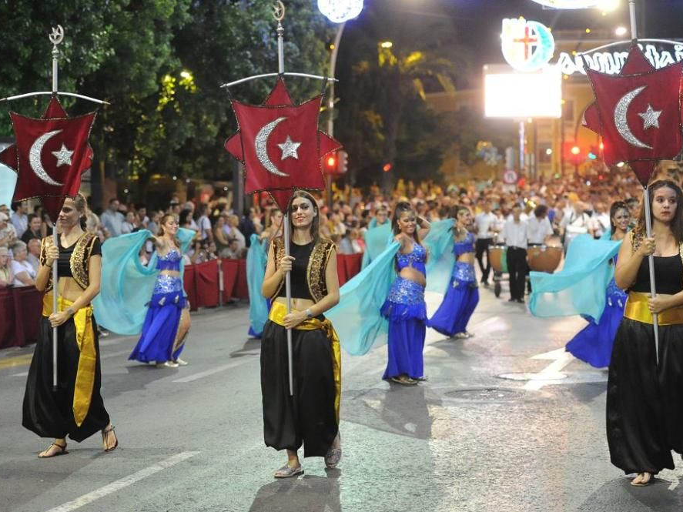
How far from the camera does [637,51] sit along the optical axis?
296 inches

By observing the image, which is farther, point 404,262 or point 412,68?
point 412,68

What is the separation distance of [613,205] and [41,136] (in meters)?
6.36

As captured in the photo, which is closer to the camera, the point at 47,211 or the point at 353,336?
the point at 47,211

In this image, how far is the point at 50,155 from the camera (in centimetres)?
857

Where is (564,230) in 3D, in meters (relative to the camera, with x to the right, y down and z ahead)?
(4.92, -0.56, 24.82)

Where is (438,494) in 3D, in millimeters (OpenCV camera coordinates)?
(599, 1473, 6916)

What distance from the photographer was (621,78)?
7449 millimetres

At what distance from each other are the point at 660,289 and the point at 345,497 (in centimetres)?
238

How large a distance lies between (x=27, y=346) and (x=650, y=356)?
10.9 m

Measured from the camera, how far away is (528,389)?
431 inches

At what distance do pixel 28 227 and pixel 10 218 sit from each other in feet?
2.12

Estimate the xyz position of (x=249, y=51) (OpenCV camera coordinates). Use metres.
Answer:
(-2.44, -5.41, 29.57)

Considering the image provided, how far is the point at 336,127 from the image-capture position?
2085 inches

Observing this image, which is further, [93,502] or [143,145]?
[143,145]

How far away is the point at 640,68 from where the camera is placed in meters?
7.52

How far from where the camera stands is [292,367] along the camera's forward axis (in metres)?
7.51

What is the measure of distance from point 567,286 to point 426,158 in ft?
163

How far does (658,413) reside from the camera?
7008 millimetres

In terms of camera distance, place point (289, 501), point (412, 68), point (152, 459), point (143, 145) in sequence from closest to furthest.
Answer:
point (289, 501) < point (152, 459) < point (143, 145) < point (412, 68)

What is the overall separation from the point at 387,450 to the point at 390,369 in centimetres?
330

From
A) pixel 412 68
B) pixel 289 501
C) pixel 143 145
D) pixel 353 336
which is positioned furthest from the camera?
pixel 412 68

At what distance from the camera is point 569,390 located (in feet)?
35.5
